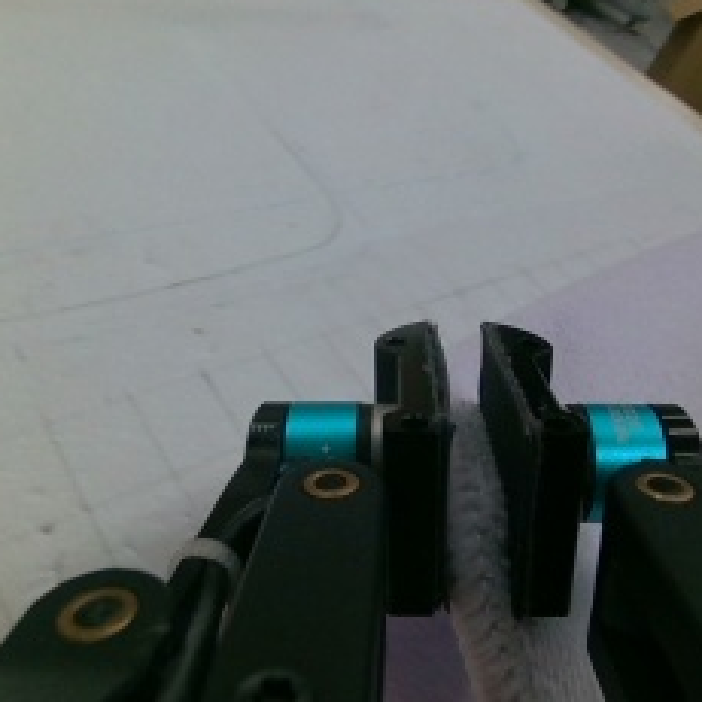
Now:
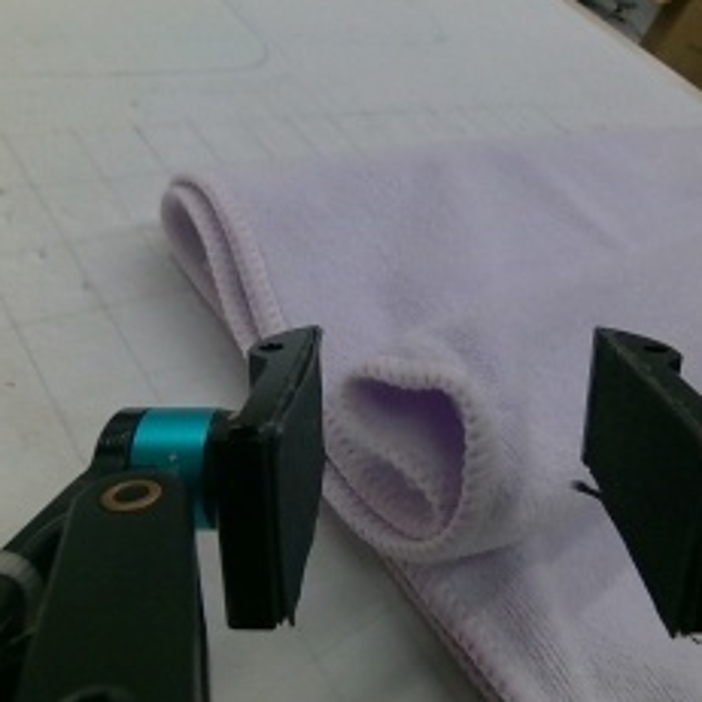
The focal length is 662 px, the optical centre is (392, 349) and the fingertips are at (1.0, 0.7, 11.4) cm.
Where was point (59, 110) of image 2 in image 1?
[111, 362]
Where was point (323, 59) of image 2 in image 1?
[400, 213]
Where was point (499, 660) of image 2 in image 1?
out of view
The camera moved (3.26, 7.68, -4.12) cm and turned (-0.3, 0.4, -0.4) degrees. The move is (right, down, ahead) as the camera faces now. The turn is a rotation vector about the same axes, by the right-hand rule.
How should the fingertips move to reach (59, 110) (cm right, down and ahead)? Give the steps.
Match in image 1: (111, 362)
Lens distortion: small
With the camera's turn undone = (111, 362) rotated by (0.3, -0.4, 0.4) degrees = (105, 357)
Shift in y = 357 - 110 = 247 px
Pixels from centre = 357 - 349 = 8 px
Depth = (focal length · move down - pixels from centre · move ahead) / shift = (662 · 7.68 - 8 · (-4.12)) / 247 = (5084.16 - (-32.96)) / 247 = 5117.12 / 247 = 20.7 cm
Right of the camera = (x - centre x) · depth / focal length = (59 - 392) · 20.7 / 662 = -10.4 cm
Down from the camera = (y - centre y) · depth / focal length = (110 - 349) · 20.7 / 662 = -7.5 cm
From the fingertips = (right, down, depth) - fingertips = (-10.4, -7.5, 20.7) - (1.0, 0.7, 11.4) = (-11.4, -8.2, 9.3) cm
Is that point where the fingertips would close? no
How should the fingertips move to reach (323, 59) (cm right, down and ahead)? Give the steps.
Match in image 1: (400, 213)
Lens distortion: small
With the camera's turn undone = (400, 213) rotated by (0.3, -0.4, 0.4) degrees = (396, 209)
Shift in y = 209 - 59 = 150 px
Pixels from centre = 209 - 349 = -140 px
Depth = (focal length · move down - pixels from centre · move ahead) / shift = (662 · 7.68 - (-140) · (-4.12)) / 150 = (5084.16 - 576.8) / 150 = 4507.36 / 150 = 30.0 cm
Right of the camera ≈ -3.1 cm
Down from the camera ≈ -13.3 cm
From the fingertips = (right, down, depth) - fingertips = (-3.1, -13.3, 30.0) - (1.0, 0.7, 11.4) = (-4.1, -14.0, 18.6) cm
Is that point where the fingertips would close? no
